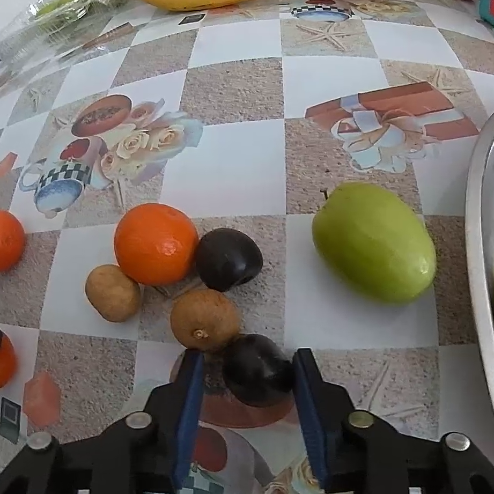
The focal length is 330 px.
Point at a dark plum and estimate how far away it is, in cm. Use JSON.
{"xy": [258, 370], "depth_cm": 10.8}
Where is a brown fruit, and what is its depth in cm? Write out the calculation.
Pixel: (204, 320)
Edges: (176, 339), (230, 300)
Apparent size = sqrt((230 - 176)^2 + (339 - 300)^2) = 67 px
Real size: about 2.6 cm
Depth = focal length * real size / apparent size = 330 * 2.6 / 67 = 12.8 cm
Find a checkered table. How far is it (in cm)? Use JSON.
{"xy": [236, 83], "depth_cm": 18.2}
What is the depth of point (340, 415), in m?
0.08
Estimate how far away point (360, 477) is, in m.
0.06
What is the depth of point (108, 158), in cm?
18.3
